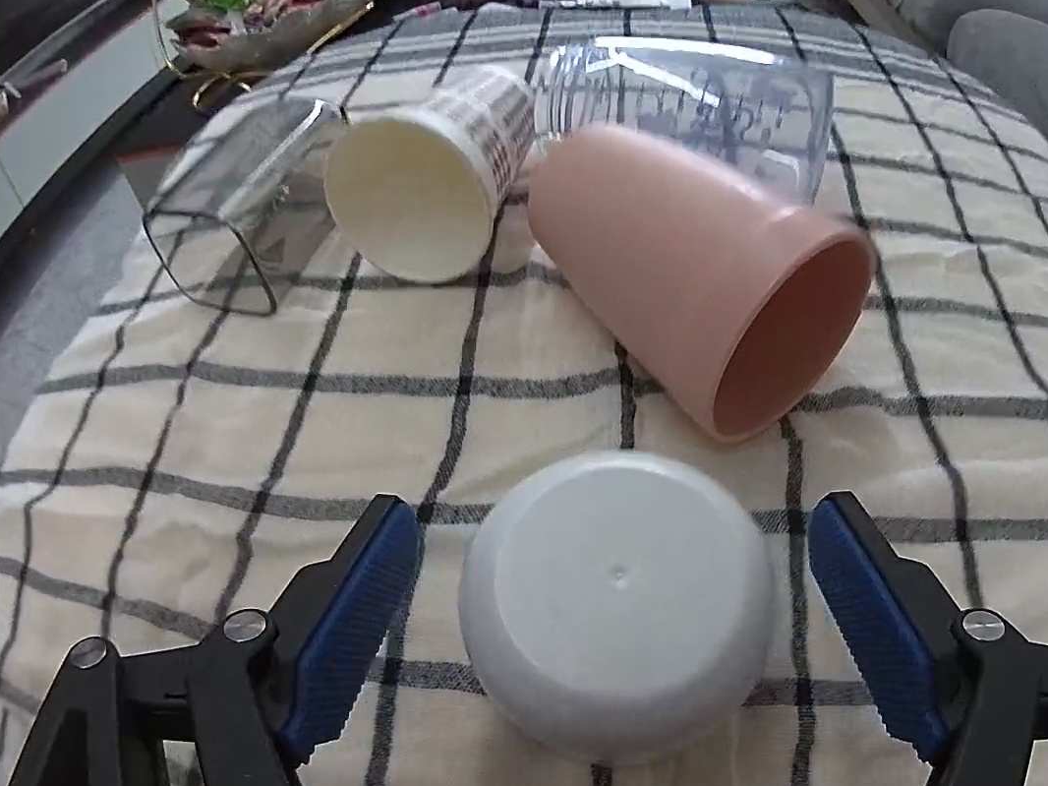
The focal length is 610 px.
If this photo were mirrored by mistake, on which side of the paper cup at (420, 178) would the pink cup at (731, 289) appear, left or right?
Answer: left
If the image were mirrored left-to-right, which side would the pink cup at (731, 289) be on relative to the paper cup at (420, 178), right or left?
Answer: left
